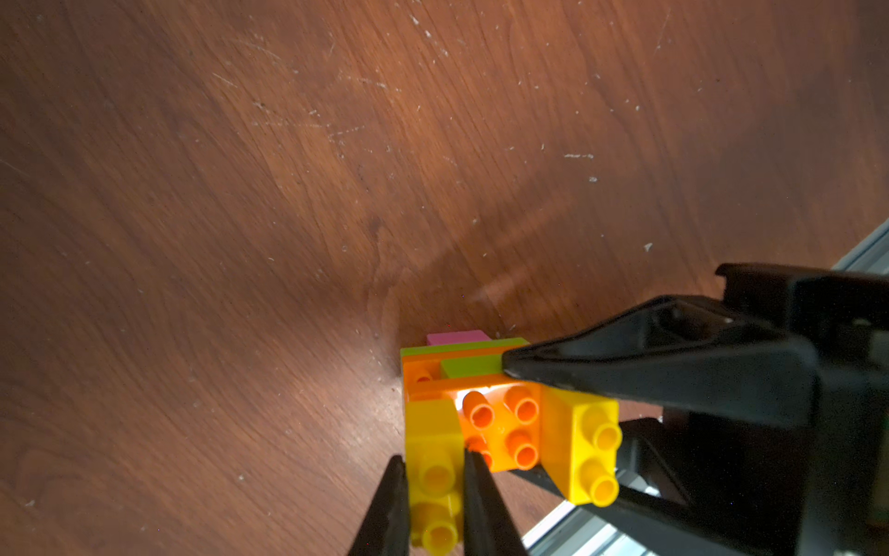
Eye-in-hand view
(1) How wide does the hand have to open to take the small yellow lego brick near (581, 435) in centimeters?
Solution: 2.5
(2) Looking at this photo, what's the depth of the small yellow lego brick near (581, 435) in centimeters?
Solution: 10.1
